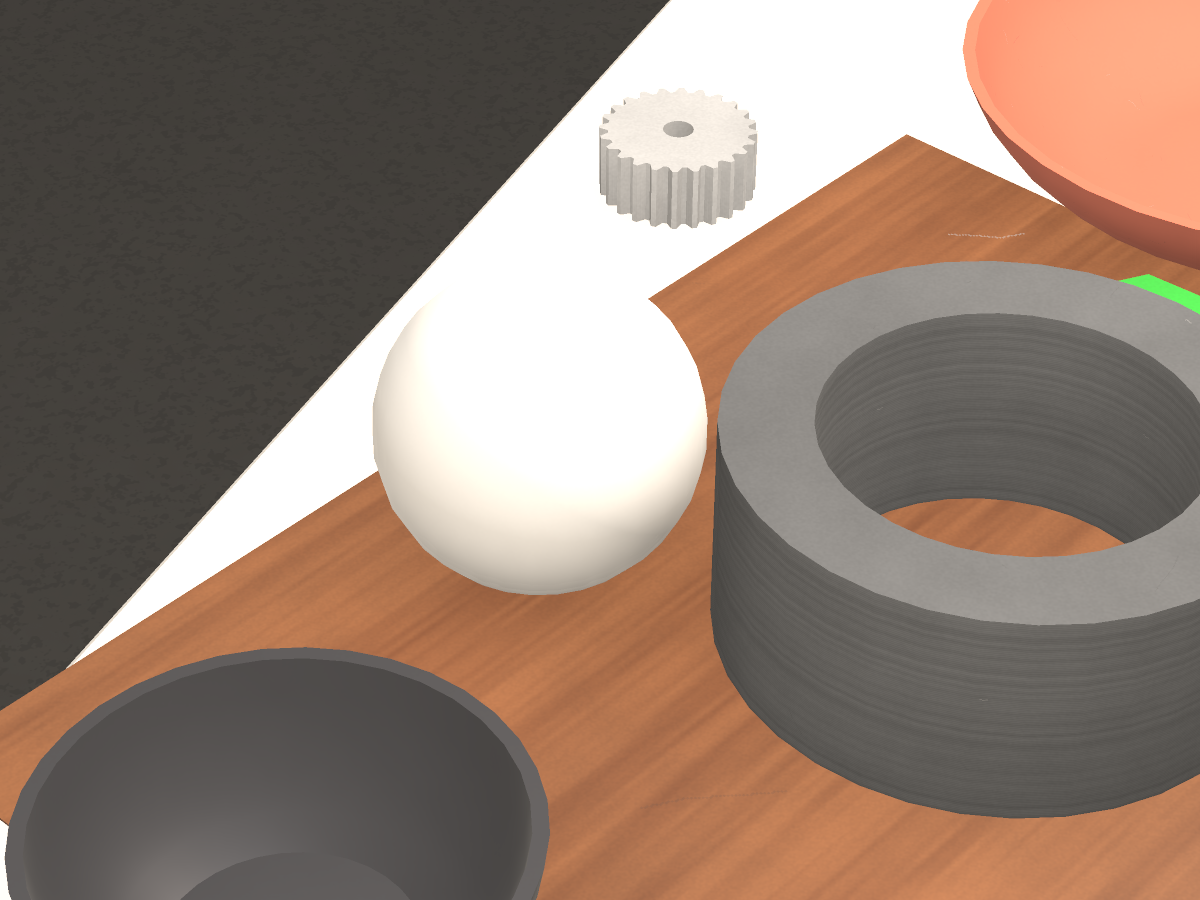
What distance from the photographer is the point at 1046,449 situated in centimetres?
60.8

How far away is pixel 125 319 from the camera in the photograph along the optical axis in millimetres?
2201

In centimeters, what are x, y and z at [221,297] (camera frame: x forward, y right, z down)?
(222.4, -28.7, -11.6)

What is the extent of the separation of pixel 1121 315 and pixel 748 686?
10.8 cm

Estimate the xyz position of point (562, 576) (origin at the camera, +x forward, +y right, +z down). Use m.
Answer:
(0.568, -0.007, 0.025)

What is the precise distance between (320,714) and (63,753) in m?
0.05

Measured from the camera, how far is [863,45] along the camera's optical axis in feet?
2.52

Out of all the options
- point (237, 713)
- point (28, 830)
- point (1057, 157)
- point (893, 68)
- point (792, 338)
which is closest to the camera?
point (28, 830)

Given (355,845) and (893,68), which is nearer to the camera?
(355,845)

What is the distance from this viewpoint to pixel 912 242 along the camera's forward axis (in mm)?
695

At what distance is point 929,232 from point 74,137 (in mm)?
1789

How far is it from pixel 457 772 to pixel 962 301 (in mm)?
149

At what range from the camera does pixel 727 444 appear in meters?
0.56

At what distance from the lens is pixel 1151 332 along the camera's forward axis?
1.919 feet

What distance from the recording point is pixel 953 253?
69.2 centimetres

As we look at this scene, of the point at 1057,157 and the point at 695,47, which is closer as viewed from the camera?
the point at 1057,157

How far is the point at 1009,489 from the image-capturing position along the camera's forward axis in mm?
617
